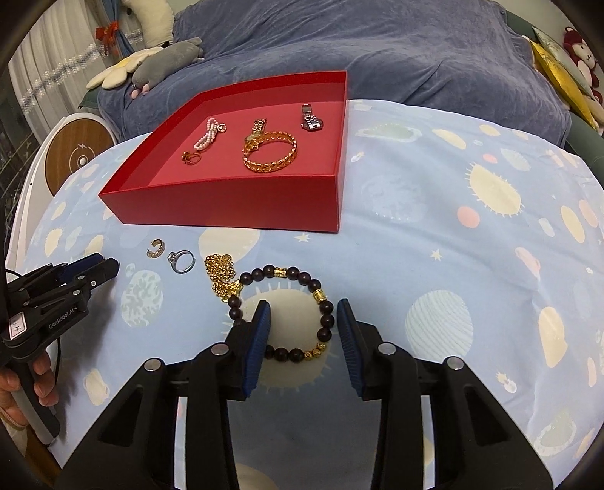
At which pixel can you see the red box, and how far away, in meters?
(234, 207), 0.154 meters

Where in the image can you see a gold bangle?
(270, 153)

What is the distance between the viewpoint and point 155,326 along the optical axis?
13.6 cm

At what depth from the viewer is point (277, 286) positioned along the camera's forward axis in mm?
144

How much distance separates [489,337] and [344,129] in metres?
0.170

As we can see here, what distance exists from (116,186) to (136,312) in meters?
0.148

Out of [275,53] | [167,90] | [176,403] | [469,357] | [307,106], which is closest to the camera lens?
[176,403]

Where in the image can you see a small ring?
[191,157]

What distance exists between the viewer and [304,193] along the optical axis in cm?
13.2

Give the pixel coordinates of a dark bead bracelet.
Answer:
(305, 279)

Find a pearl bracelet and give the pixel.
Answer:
(208, 138)

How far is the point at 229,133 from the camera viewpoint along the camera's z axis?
0.899 feet

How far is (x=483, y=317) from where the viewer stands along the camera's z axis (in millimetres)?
108

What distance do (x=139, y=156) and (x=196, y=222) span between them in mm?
148

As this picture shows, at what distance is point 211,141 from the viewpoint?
26.3cm

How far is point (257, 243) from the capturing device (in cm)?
16.5

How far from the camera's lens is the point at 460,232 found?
144mm

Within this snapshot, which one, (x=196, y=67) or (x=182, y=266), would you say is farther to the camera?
(x=196, y=67)

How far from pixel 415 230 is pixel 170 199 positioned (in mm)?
185

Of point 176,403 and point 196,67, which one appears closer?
point 176,403

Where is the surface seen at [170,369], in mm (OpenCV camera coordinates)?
(-49, 47, 67)

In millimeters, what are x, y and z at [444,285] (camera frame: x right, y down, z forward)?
(90, 26, 126)
